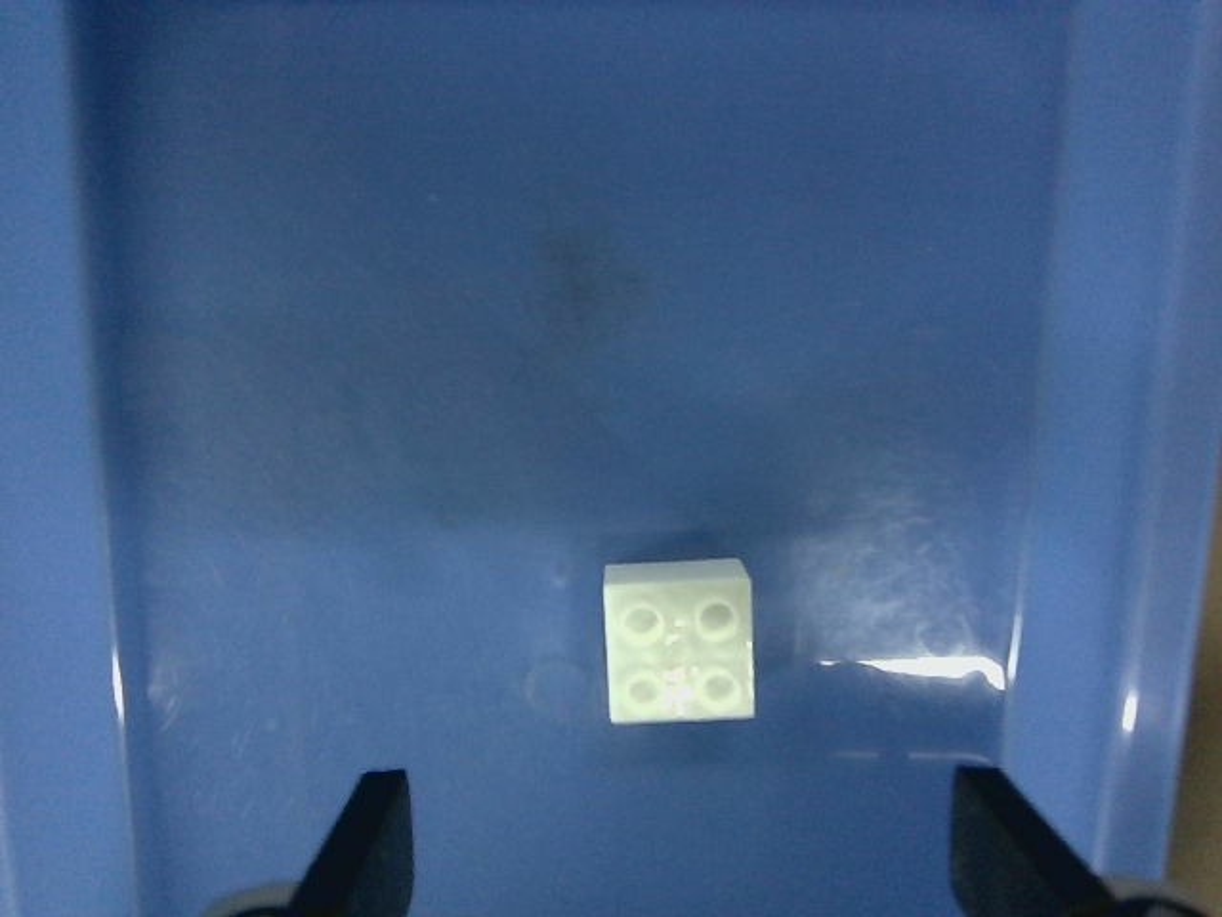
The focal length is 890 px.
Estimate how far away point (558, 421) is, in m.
0.21
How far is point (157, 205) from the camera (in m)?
0.20
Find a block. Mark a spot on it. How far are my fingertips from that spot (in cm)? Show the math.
Where the fingertips would meet: at (684, 780), depth: about 16.0 cm
Block: at (676, 619), depth: about 19.2 cm
Forward = object depth - fingertip depth = 19.2 - 16.0 = 3.2 cm
Right of the fingertips: about 0.1 cm
Down from the fingertips: about -2.3 cm
Total distance = sqrt(forward^2 + right^2 + down^2) = sqrt(3.2^2 + 0.1^2 + (-2.3)^2) = 3.9 cm
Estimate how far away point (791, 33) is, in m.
0.19
